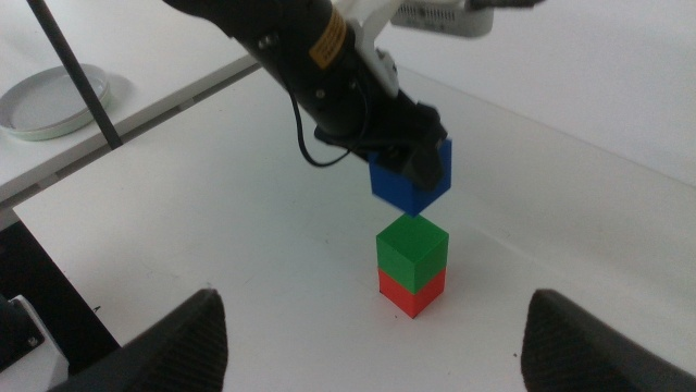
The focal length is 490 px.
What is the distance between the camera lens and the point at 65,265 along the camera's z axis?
59.6 centimetres

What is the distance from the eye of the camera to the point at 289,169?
69.3cm

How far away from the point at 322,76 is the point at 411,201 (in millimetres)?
150

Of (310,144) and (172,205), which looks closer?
(172,205)

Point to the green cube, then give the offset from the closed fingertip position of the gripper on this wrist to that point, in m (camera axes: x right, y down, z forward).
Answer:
[412,247], offset (0.058, 0.013, 0.332)

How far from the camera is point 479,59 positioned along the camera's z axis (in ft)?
2.413

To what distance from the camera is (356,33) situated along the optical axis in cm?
27.2

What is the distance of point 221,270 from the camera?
1.885ft

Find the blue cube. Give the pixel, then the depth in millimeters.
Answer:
(400,194), 393 millimeters

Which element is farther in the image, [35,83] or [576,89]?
[35,83]

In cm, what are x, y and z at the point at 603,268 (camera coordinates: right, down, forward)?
(28.7, 7.7, 54.2)

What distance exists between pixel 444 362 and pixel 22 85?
2.714 feet

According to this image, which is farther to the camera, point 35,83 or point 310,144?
point 35,83

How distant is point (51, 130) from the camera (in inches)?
29.91

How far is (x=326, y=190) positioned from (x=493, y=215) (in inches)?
8.47

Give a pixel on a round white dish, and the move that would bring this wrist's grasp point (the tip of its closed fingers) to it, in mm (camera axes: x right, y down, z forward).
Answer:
(53, 100), offset (-488, -195, 707)

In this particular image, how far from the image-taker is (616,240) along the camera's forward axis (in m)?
0.568

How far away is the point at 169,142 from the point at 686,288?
2.282 feet

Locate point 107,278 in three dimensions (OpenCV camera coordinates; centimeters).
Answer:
(-27.4, 9.3, 57.8)

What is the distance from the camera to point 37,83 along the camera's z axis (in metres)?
0.864
